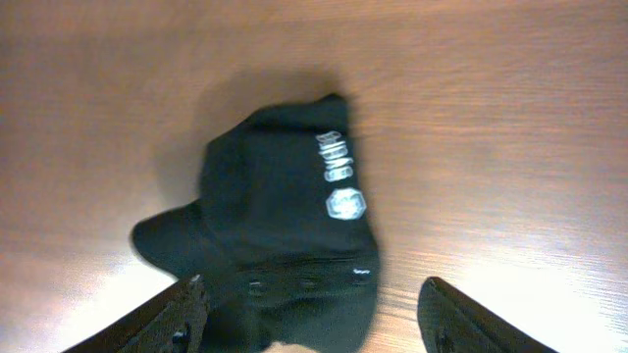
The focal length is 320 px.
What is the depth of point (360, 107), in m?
0.283
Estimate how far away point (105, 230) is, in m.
0.380
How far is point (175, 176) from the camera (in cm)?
34.4
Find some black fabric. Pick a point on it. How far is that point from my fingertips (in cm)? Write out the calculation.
Where the fingertips would meet: pixel (310, 292), depth ≈ 9.5 cm
Black fabric: pixel (273, 235), depth ≈ 26.9 cm
Ahead = object depth − fingertip depth = 26.9 − 9.5 = 17.4 cm
Right of the fingertips ≈ -3.2 cm
Down from the fingertips ≈ 1.6 cm
Distance = √(ahead² + right² + down²) = √(17.4² + (-3.2)² + 1.6²) = 17.8 cm
